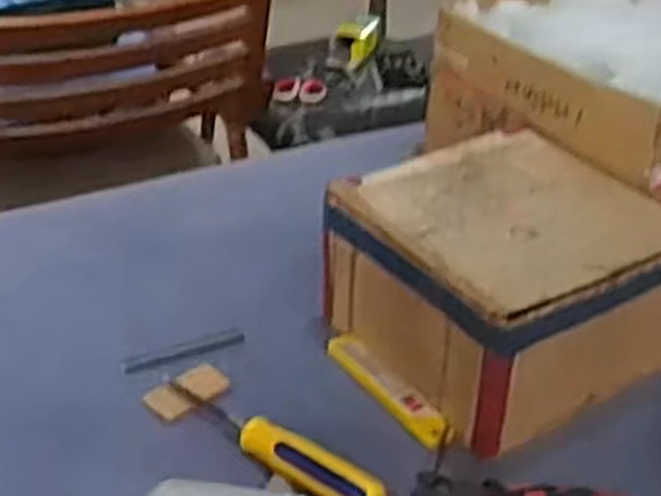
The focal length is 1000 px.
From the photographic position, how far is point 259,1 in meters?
1.580

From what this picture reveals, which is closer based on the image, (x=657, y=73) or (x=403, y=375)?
(x=403, y=375)

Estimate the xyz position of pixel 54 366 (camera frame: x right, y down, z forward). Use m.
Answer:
(-0.219, 0.094, 0.797)

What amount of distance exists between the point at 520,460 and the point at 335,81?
1.402m

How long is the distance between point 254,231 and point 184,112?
30.49 inches

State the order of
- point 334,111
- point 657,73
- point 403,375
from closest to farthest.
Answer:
point 403,375
point 657,73
point 334,111

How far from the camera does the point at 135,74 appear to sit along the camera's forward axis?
1632 mm

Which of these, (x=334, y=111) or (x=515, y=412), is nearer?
(x=515, y=412)

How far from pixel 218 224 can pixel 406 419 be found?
304 mm

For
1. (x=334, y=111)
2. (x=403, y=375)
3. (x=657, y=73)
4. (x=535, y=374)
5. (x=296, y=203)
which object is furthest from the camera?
(x=334, y=111)

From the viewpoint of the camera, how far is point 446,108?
100.8 centimetres

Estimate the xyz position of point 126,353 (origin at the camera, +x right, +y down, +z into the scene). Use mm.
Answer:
(-166, 85, 817)

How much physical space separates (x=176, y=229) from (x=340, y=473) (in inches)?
13.53

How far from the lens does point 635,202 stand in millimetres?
812

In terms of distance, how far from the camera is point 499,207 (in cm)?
80.7

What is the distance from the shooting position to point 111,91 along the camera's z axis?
164.1 cm

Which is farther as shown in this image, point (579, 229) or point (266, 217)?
point (266, 217)

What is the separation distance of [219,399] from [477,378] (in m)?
0.206

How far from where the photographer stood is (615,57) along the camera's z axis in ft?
2.892

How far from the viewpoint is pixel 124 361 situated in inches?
31.84

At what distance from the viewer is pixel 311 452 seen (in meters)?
0.693

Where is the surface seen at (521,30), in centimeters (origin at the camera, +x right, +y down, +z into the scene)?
(18.8, -21.4, 97.4)

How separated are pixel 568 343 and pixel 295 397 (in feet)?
0.702
